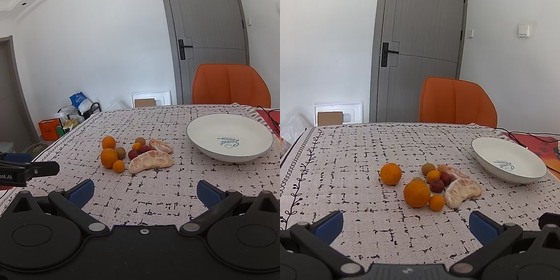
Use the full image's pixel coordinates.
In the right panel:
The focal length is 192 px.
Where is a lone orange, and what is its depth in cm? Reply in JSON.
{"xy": [390, 173], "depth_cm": 32.4}
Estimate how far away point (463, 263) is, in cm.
6.2
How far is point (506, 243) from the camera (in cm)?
7.2
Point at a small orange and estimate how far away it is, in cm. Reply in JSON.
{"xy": [436, 202], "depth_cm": 28.4}
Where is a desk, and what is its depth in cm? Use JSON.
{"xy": [347, 155], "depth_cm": 41.2}
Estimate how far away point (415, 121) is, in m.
1.897
